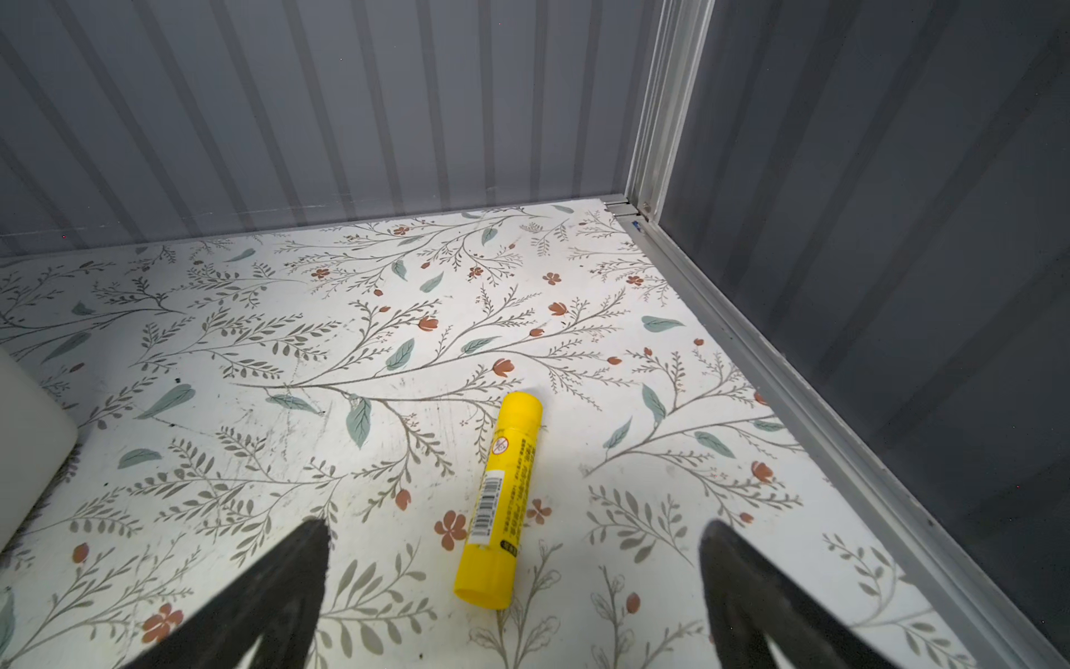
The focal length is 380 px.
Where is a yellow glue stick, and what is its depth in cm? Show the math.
Pixel: (504, 492)
Edges: (479, 494), (526, 505)
Apparent span = √((526 − 479)² + (505 − 494)²) = 48 px
Physical span ≈ 2.3 cm
Depth = focal length × physical span / apparent span = 380 × 2.3 / 48 = 18.2 cm
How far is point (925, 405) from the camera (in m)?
0.234
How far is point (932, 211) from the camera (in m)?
0.218
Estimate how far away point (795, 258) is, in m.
0.309
